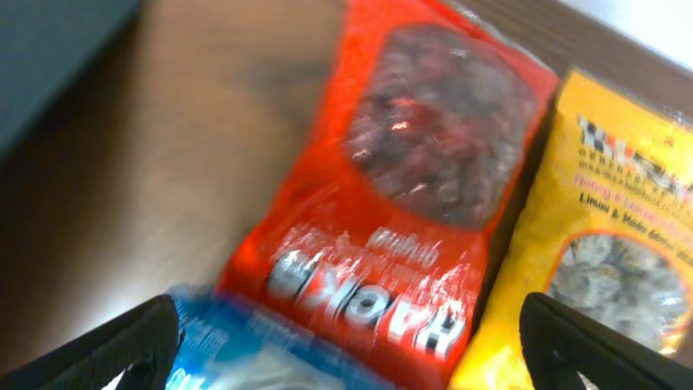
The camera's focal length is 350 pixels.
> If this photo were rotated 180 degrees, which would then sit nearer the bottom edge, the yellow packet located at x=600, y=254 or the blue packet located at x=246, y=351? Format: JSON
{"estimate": "the yellow packet"}
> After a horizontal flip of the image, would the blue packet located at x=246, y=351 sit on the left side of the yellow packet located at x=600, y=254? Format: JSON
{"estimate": "no"}
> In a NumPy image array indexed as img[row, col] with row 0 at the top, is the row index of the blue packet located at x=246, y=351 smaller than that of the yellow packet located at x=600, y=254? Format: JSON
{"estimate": "no"}
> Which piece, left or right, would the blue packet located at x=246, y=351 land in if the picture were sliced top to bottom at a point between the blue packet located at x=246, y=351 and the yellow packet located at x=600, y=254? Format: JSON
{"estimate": "left"}
